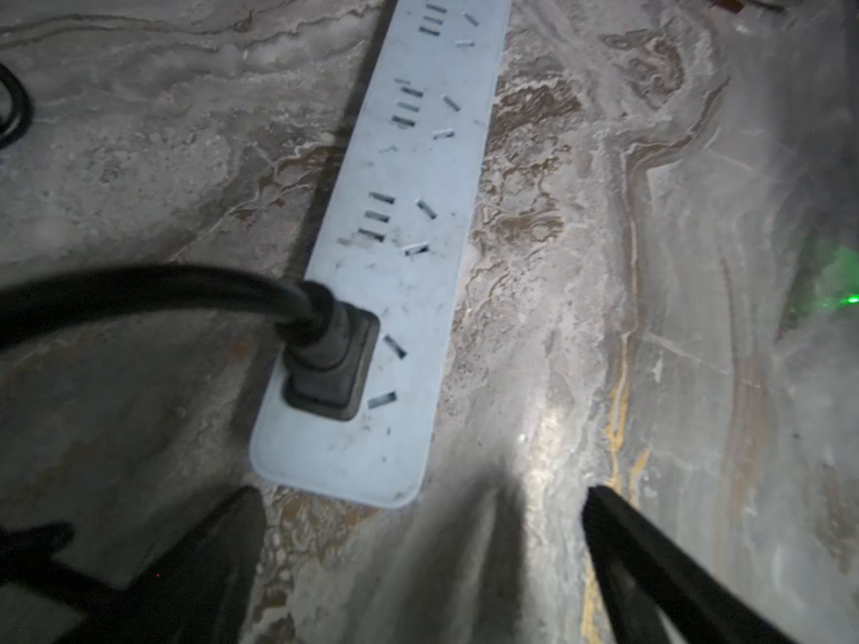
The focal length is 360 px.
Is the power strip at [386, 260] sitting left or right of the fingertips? Left
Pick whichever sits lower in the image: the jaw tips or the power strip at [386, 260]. The jaw tips
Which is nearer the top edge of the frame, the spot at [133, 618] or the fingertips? The fingertips
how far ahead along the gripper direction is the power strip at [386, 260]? 0.041 m
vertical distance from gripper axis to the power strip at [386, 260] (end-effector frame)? Up 0.049 m
